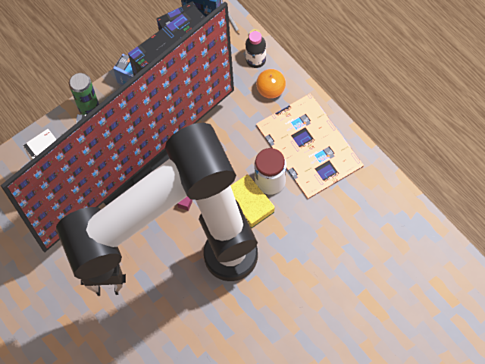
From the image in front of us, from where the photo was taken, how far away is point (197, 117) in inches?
88.94

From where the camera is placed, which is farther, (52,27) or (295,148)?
(52,27)

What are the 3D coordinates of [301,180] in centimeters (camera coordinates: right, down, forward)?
(14.1, -0.3, 228.3)

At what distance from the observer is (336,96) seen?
3.16 meters

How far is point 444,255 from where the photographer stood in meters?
2.21

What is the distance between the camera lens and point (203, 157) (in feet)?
5.46

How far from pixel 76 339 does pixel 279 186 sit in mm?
584

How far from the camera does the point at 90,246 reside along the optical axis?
176.7 centimetres

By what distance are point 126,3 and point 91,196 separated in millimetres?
1369

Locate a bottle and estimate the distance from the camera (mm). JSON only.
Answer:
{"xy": [255, 50], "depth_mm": 2351}

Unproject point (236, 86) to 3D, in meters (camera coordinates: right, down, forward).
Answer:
(-0.016, -0.240, 2.403)

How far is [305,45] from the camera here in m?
3.24

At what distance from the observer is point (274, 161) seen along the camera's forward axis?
86.10 inches

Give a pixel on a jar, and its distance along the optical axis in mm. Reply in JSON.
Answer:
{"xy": [270, 171], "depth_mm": 2178}

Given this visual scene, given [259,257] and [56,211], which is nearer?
[56,211]

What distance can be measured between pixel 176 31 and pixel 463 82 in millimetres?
1343

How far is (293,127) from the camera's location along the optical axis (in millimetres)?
2341

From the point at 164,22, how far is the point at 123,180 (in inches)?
15.67

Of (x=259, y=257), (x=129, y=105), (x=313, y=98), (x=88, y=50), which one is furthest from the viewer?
(x=88, y=50)
